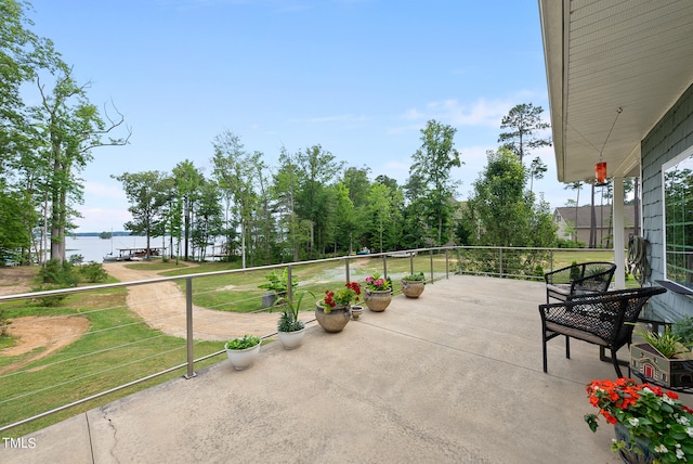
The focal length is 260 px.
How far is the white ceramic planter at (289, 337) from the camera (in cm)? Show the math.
Edge pixels: (277, 332), (305, 332)
Real span ≈ 30.3 cm
Apparent span = 305 - 277 = 28 px
Distance from the camera = focal length · real span / apparent span = 260 · 30.3 / 28 = 281.4 cm
